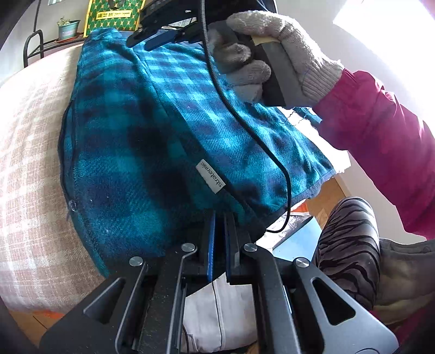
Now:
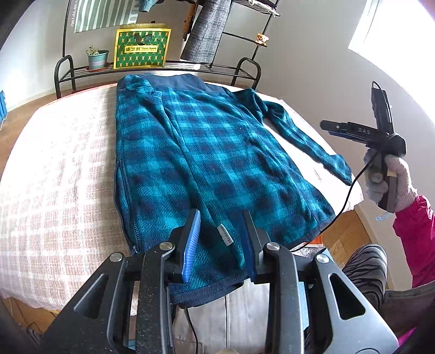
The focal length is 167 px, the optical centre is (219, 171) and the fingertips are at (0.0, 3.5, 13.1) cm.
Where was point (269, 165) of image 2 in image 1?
[256, 109]
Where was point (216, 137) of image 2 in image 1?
[191, 79]
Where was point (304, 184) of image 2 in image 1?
[297, 133]
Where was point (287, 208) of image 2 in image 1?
[283, 156]
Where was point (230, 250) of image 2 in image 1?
[221, 198]
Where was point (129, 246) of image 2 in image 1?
[67, 204]
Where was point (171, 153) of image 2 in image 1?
[136, 86]
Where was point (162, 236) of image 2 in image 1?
[113, 181]
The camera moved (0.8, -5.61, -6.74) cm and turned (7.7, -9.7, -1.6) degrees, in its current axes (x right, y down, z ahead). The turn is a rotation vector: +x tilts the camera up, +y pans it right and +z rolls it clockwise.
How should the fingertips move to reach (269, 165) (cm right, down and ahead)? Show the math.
Same point in image 1: (256, 109)
Lens distortion: too large to triangulate
Depth by eye ≈ 33.3 cm
Right of the camera ≈ 10.3 cm
Down from the camera ≈ -1.3 cm
From the fingertips = (right, down, depth) - fingertips = (10.3, -1.3, 33.3) - (0.0, 3.5, 13.1) = (10.3, -4.8, 20.2) cm
Between the fingers? no
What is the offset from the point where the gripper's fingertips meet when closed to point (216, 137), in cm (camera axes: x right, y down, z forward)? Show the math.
Same point in image 1: (191, 79)
Lens distortion: too large to triangulate
Depth by eye ≈ 35.5 cm
Right of the camera ≈ -0.6 cm
Down from the camera ≈ -7.5 cm
From the fingertips = (right, down, depth) - fingertips = (-0.6, -7.5, 35.5) - (0.0, 3.5, 13.1) = (-0.6, -11.0, 22.4) cm
Between the fingers? no
